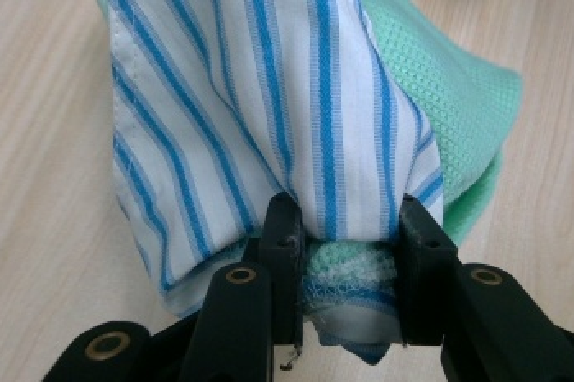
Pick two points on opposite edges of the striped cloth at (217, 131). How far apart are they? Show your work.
Physical size ≈ 7.6 cm
Opposite edges: (115, 169), (386, 71)
Size in pixels = √((386 - 115)² + (169 - 71)²) = 288 px
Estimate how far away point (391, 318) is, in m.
0.087
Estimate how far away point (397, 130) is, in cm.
8.4
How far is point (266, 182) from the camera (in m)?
0.099
